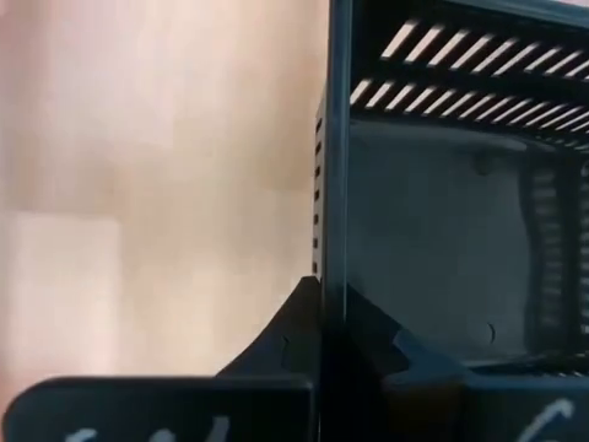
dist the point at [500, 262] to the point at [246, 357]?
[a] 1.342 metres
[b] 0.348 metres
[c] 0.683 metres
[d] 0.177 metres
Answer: d
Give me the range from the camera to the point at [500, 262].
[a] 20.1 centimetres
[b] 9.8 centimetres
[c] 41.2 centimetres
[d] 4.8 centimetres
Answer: a
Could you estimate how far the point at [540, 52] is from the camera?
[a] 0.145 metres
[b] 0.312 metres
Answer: a
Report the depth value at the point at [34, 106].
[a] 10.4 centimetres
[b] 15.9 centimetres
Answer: b
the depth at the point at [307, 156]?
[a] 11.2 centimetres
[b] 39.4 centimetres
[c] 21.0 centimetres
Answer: c
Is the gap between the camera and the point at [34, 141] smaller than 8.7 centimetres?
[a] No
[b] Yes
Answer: a
